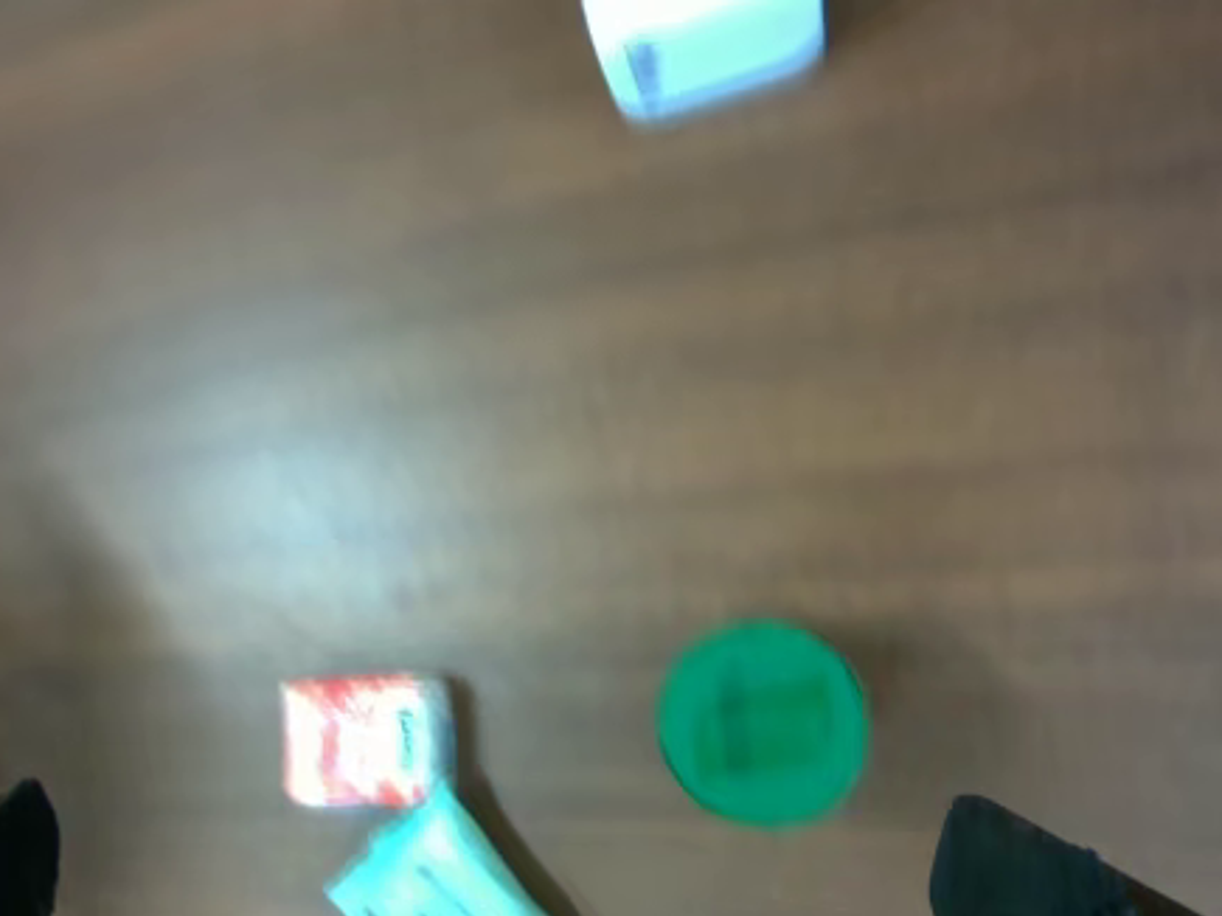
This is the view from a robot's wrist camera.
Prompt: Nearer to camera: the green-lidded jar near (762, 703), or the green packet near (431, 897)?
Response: the green-lidded jar

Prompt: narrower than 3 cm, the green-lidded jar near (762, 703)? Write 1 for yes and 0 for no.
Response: 0

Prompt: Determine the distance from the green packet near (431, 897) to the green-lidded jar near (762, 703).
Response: 17 cm

